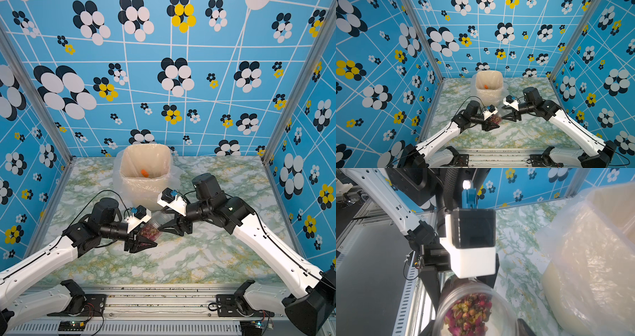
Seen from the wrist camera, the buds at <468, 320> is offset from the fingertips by 0.5cm left.
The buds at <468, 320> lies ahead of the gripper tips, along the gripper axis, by 2.0cm.
